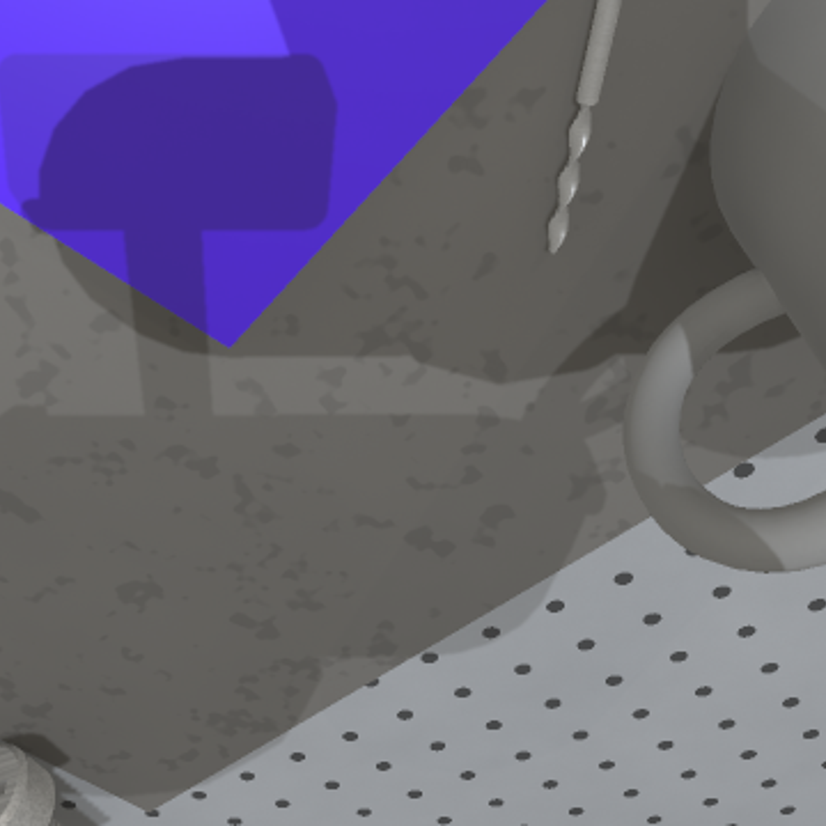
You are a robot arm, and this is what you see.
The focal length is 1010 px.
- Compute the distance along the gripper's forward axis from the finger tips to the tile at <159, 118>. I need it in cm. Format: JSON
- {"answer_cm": 12.8}
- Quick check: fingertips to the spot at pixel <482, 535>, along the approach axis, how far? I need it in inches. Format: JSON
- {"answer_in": 5.4}
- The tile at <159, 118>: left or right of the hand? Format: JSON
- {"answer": "left"}
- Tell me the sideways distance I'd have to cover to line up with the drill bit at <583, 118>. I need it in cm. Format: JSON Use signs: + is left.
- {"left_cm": -3.9}
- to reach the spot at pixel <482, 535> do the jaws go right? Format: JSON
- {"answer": true}
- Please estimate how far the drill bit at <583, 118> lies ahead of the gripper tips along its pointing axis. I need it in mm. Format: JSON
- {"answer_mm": 129}
